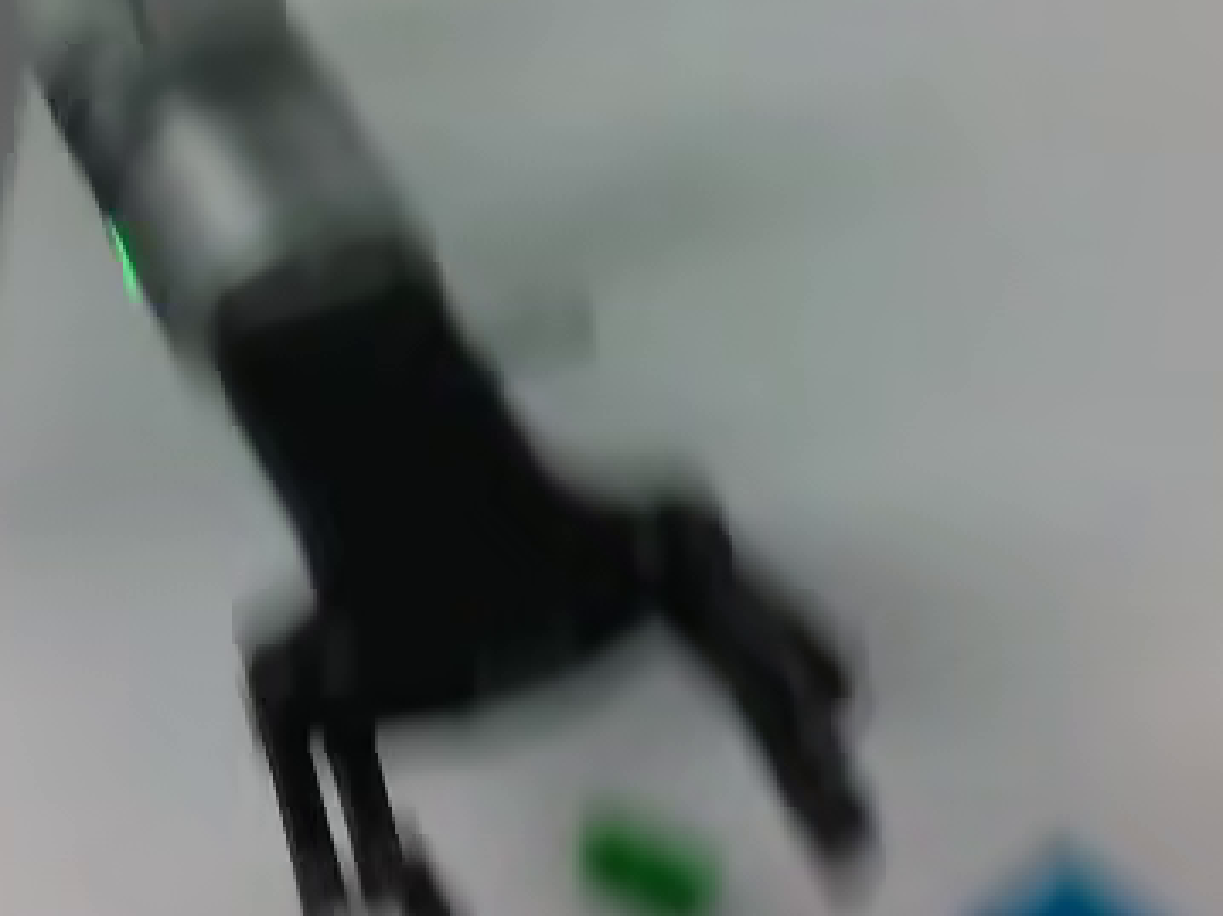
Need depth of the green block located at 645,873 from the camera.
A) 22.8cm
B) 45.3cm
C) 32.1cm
B)
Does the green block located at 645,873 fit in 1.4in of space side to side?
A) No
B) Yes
B)
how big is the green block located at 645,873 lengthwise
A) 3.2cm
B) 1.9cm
A)
